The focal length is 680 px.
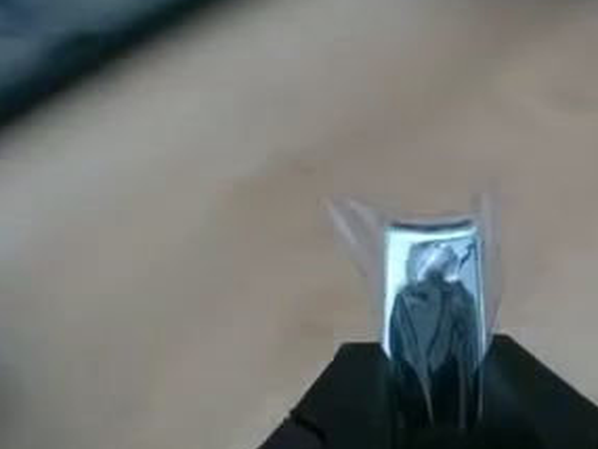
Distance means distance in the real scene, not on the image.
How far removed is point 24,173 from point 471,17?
267 mm

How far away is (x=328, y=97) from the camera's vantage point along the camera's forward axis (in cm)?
37.0

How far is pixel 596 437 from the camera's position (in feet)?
0.22

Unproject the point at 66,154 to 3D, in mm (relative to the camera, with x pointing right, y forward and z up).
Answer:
(-114, 351, 35)

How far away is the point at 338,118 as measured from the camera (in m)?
0.36

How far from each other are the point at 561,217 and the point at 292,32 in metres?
0.20

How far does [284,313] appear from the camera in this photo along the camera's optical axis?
0.935 feet

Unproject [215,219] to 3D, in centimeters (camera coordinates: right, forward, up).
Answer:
(-3.8, 32.0, 0.2)

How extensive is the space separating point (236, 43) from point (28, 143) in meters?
0.13

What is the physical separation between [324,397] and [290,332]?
199mm

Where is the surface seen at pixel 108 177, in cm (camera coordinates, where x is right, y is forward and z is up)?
(-9.1, 34.0, 2.3)

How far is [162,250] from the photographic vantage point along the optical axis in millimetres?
310

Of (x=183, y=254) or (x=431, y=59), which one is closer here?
(x=183, y=254)

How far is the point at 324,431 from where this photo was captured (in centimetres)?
7.2

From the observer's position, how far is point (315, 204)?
32.2 centimetres

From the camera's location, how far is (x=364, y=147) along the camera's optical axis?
1.128ft

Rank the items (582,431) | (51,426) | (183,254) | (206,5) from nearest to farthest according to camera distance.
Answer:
(582,431) < (51,426) < (183,254) < (206,5)

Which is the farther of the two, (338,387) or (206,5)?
(206,5)

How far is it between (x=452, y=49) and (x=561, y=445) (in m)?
0.35

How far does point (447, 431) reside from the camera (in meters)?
0.09

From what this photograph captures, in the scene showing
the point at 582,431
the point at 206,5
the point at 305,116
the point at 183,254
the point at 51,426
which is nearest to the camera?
the point at 582,431

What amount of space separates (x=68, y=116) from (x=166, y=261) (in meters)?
0.11

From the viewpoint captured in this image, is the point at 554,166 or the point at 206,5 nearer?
the point at 554,166
